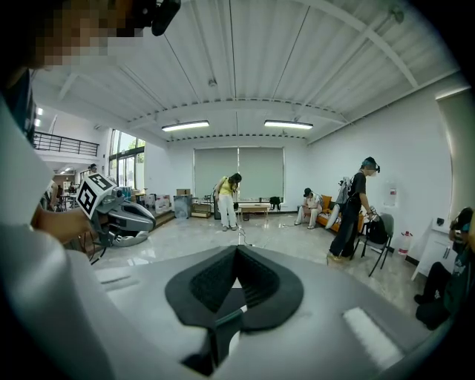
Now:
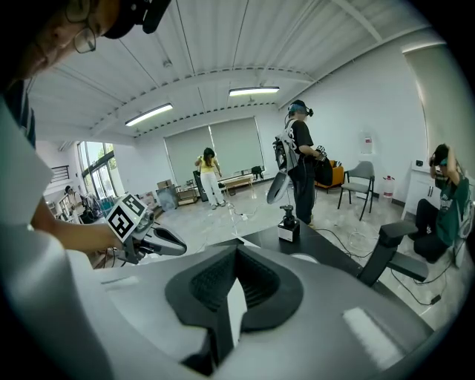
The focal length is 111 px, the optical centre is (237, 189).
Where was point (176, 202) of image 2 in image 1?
[189, 213]
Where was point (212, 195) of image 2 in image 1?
[226, 216]
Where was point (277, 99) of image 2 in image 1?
[308, 134]
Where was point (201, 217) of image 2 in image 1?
[210, 235]
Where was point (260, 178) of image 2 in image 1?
[276, 209]
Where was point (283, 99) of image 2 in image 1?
[314, 136]
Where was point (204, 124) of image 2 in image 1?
[234, 145]
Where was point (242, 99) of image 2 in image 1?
[275, 129]
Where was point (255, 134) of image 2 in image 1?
[280, 165]
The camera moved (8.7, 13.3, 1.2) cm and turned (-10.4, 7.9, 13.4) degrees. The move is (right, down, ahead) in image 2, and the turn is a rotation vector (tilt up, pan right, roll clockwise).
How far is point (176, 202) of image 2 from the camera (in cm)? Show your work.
Same point in image 1: (189, 213)
Lens distortion: small
Corrected for the turn = (189, 213) rotated by (10.4, -7.9, -13.4) degrees = (177, 206)
Shift in y = 206 - 202 = 4 px, too small to triangulate
Depth by eye ≈ 368.4 cm
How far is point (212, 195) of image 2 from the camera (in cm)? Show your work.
Same point in image 1: (226, 216)
Lens distortion: small
Corrected for the turn = (226, 216) rotated by (10.4, -7.9, -13.4) degrees = (215, 199)
Shift in y = 199 - 195 = 4 px, too small to triangulate
Depth by eye ≈ 295.9 cm
